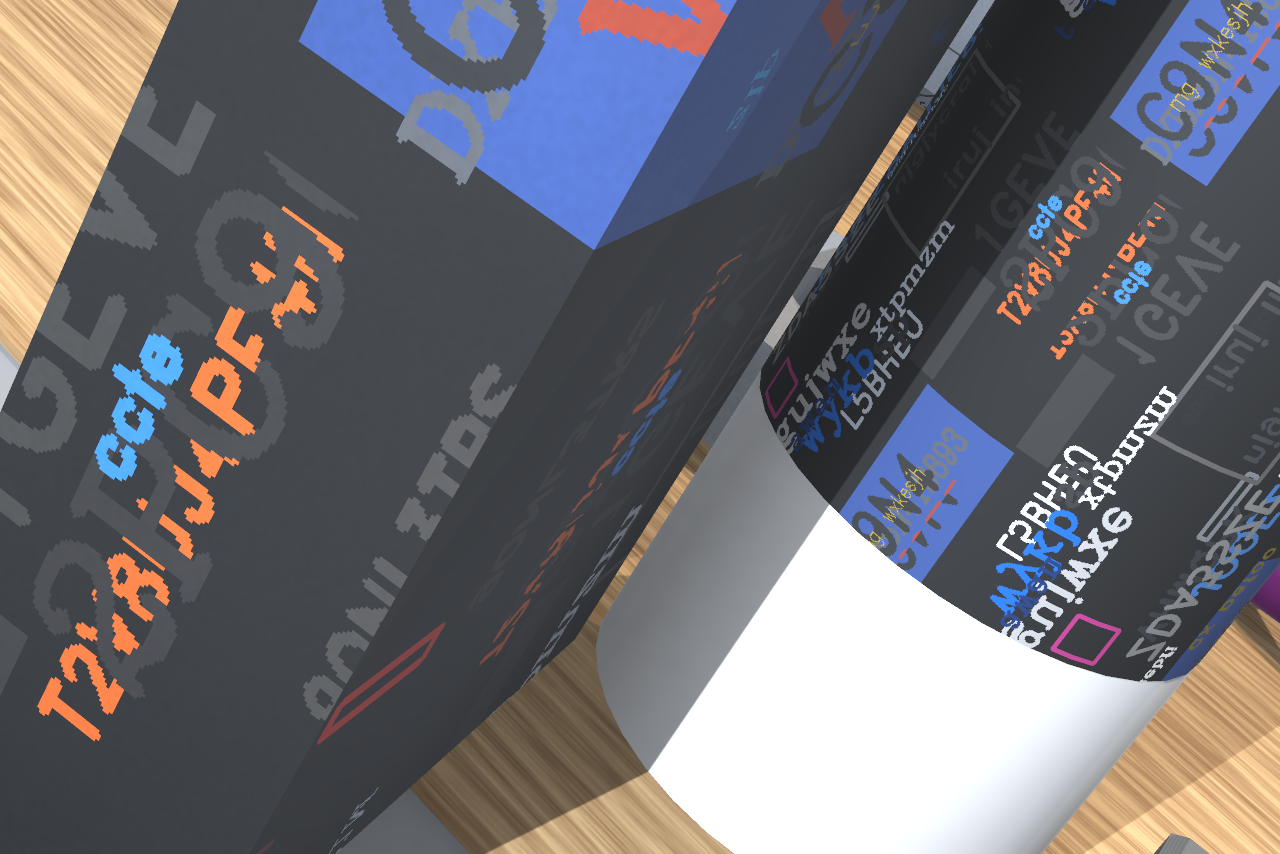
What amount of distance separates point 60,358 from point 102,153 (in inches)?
5.57

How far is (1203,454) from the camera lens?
191mm

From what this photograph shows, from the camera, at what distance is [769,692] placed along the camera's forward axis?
0.212 metres

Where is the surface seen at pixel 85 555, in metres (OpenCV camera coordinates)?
(-0.042, 0.010, 0.150)

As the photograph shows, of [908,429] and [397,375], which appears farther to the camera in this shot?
[908,429]

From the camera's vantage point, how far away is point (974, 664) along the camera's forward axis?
0.203 meters

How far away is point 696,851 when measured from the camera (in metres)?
0.215

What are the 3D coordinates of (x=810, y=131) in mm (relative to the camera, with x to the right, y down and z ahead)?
(14, -25, 165)

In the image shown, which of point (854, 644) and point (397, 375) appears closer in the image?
point (397, 375)

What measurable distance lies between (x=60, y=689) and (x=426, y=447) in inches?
1.60

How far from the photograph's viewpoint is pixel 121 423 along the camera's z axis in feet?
0.476

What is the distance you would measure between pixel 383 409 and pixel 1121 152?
8.2cm

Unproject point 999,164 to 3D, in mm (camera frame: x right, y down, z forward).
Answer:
(35, -26, 193)

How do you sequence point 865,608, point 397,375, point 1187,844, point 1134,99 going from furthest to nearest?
point 1187,844 > point 865,608 > point 1134,99 > point 397,375

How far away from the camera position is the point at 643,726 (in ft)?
0.733

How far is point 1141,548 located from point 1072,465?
0.47 inches

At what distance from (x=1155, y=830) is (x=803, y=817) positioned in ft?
0.260

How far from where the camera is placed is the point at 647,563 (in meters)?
0.233

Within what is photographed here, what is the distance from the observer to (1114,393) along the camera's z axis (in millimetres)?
189

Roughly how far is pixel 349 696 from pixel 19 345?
3.97 inches

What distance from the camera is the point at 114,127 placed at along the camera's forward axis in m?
0.288

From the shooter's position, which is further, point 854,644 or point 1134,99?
point 854,644

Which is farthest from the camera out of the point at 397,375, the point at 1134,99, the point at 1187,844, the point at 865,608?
the point at 1187,844
